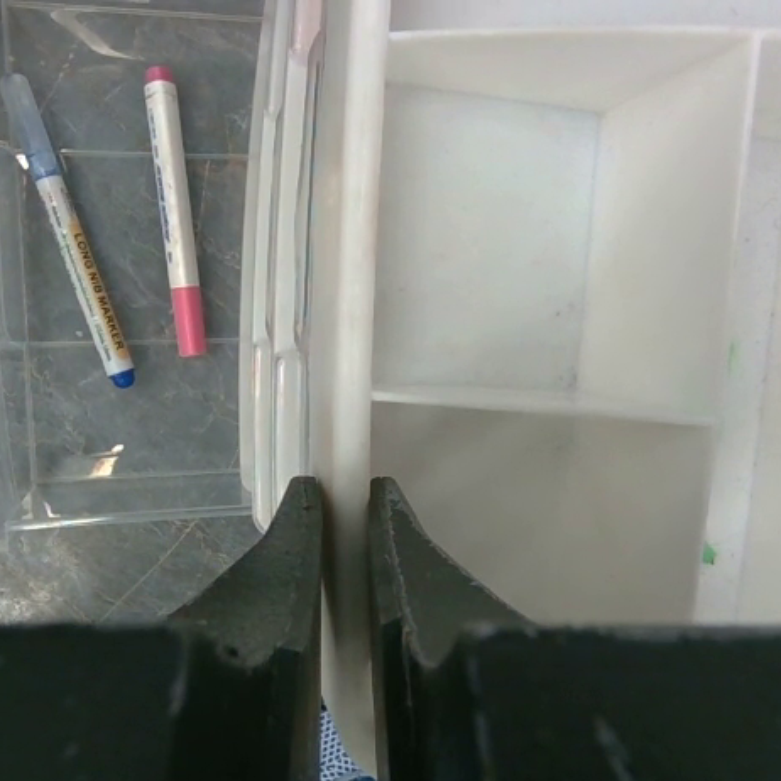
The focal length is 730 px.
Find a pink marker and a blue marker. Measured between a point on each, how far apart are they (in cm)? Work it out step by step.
Pink marker: at (159, 92), depth ≈ 31.0 cm
Blue marker: at (26, 122), depth ≈ 30.5 cm
Offset in the image plane ≈ 5.7 cm
Depth offset = 31.0 − 30.5 = 0.5 cm
Distance = √(offset in the image plane² + depth offset²) = √(5.7² + 0.5²) = 5.7 cm
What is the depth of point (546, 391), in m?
0.165
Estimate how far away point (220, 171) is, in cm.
33.5
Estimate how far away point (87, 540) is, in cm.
34.0
